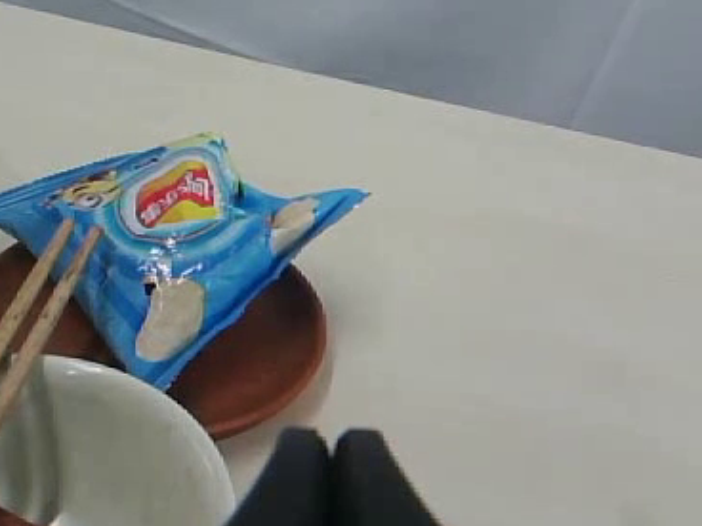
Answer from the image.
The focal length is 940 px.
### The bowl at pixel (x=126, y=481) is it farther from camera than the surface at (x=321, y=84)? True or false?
false

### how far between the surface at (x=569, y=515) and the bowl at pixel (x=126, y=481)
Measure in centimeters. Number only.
17.5

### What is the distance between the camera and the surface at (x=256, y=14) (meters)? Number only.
0.936

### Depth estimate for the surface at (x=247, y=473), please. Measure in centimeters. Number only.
36.1

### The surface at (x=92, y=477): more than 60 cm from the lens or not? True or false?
false

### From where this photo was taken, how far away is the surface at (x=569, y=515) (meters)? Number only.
0.376

